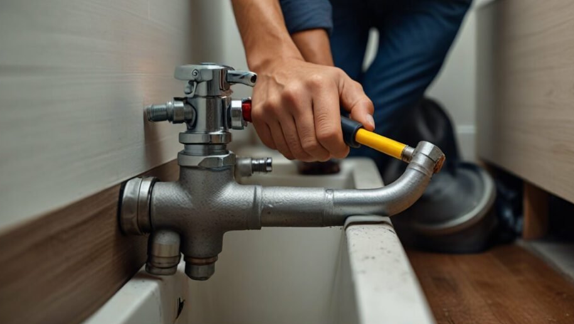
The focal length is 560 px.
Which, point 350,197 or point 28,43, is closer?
point 28,43

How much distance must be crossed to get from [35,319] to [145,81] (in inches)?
11.3

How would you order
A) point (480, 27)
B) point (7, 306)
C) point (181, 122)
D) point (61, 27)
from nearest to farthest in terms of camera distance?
point (7, 306) → point (61, 27) → point (181, 122) → point (480, 27)

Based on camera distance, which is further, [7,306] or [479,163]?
[479,163]

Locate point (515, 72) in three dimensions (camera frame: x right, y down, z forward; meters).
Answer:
(0.46, -0.18, 1.11)

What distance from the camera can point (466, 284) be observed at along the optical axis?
920 mm

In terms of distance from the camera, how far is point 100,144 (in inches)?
18.4

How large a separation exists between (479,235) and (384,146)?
0.66m

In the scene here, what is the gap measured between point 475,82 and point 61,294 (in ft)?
4.60

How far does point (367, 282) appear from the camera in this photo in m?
0.39

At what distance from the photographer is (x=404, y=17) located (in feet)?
3.74

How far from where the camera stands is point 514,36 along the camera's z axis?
3.68 ft

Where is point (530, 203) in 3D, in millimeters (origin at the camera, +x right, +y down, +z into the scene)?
(498, 85, 1132)

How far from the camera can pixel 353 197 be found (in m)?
0.56

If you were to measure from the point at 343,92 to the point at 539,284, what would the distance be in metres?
0.54

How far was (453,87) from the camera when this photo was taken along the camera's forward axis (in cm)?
161

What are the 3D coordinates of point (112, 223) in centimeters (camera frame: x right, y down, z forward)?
(-16, 6, 50)

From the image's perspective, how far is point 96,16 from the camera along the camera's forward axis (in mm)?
462

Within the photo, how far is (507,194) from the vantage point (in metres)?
1.21

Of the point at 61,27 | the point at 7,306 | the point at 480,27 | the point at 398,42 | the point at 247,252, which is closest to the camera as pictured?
the point at 7,306

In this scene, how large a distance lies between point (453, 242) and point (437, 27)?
0.43m

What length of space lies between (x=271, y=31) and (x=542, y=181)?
58 cm

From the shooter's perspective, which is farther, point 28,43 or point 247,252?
point 247,252
